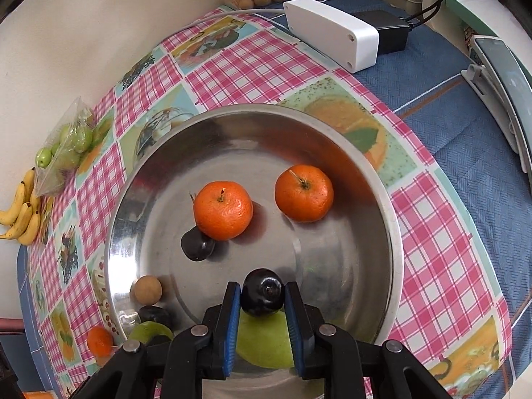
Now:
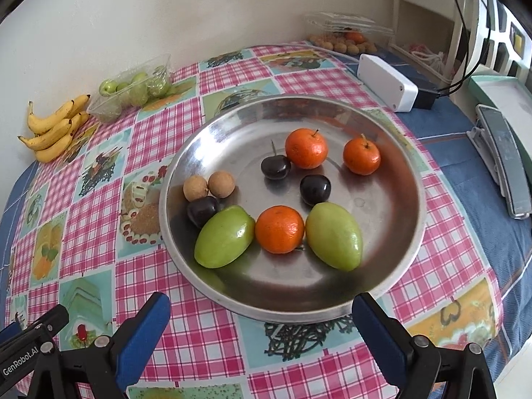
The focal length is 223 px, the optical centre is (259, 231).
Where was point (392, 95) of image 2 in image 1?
[343, 49]
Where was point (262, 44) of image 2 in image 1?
[172, 33]
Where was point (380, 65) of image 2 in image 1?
[314, 10]
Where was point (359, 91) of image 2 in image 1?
[296, 56]
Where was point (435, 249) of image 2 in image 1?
[424, 302]
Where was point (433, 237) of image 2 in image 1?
[422, 286]
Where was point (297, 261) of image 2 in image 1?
hidden
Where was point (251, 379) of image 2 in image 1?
out of view
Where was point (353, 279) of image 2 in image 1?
hidden
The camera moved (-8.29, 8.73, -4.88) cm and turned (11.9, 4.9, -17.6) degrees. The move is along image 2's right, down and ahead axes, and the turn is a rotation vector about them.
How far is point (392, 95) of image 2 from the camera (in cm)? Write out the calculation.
In image 1: (343, 49)
Lens distortion: too large to triangulate
Estimated depth ≈ 22.7 cm
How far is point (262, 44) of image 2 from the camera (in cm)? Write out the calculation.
In image 1: (172, 33)
Lens distortion: too large to triangulate
Estimated depth ≈ 38.2 cm
